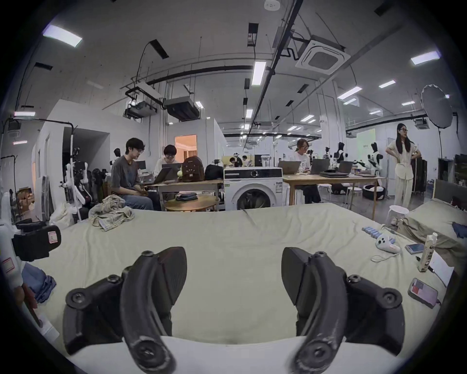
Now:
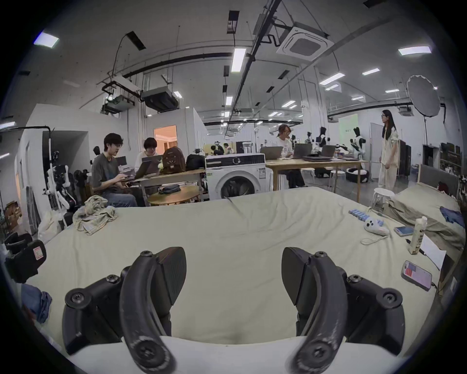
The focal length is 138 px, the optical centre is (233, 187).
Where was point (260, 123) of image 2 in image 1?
[279, 136]
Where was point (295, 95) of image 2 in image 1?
[314, 110]
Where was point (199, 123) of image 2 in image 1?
[219, 134]
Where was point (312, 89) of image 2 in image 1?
[330, 104]
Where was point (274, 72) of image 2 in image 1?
[293, 85]
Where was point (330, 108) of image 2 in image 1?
[348, 123]
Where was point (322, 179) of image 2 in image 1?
[339, 195]
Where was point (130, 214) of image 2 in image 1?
[146, 216]
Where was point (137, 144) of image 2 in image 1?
[157, 150]
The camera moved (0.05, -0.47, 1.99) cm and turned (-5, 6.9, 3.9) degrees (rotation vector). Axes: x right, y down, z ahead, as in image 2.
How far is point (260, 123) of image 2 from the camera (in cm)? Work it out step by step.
Match in image 1: (279, 136)
Lens distortion: too large to triangulate
Depth ≈ 739.2 cm
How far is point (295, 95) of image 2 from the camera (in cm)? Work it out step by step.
Match in image 1: (314, 110)
Lens distortion: too large to triangulate
Depth ≈ 567.4 cm
